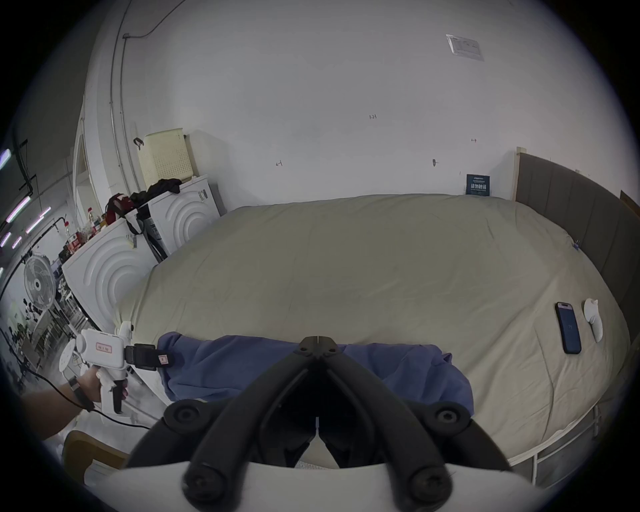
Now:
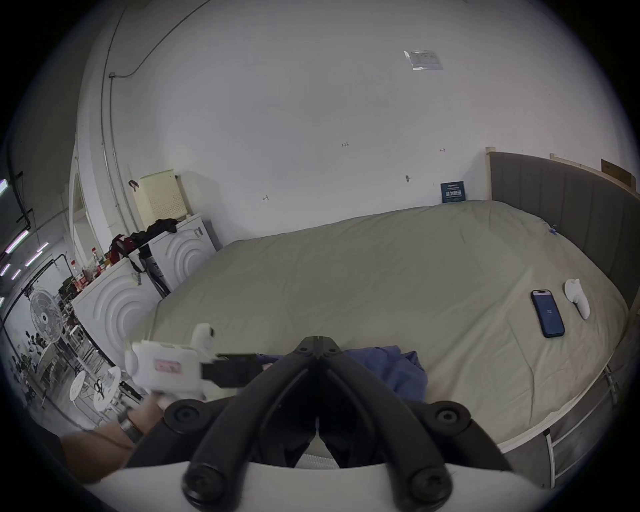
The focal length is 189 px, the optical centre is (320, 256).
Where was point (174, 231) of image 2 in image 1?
[177, 192]
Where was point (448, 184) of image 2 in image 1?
[474, 176]
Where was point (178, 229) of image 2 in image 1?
[181, 190]
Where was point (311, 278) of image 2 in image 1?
[327, 253]
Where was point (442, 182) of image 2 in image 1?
[469, 173]
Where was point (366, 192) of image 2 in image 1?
[389, 170]
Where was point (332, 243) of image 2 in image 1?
[350, 218]
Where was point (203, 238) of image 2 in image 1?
[208, 202]
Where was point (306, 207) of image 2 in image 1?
[322, 178]
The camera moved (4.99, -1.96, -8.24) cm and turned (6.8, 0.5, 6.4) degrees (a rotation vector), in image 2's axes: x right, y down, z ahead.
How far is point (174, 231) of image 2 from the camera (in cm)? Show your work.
In image 1: (177, 192)
Lens distortion: too large to triangulate
Depth by eye ≈ 106.8 cm
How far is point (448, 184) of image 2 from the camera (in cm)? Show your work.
In image 1: (474, 176)
Lens distortion: too large to triangulate
Depth by eye ≈ 98.4 cm
